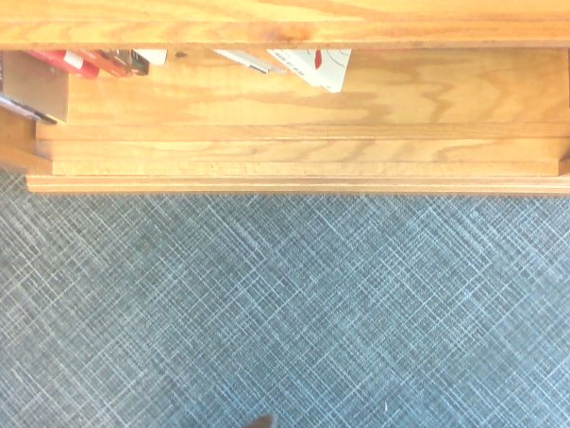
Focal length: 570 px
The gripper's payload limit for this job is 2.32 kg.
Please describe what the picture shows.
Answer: The picture shows, from above, a wooden shelf unit holding a few items, standing on a carpet with a crosshatched pattern.
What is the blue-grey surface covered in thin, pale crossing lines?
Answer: A carpet.
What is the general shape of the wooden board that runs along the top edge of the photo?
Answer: Long and rectangular.
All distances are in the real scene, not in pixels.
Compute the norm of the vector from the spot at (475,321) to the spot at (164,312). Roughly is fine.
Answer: That's roughly 47 centimetres.
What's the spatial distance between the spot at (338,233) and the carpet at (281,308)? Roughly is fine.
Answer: I get 14 centimetres.
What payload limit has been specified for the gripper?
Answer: The specified payload limit is 2.32 kg.
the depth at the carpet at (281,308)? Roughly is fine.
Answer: Its depth is about 88 centimetres.
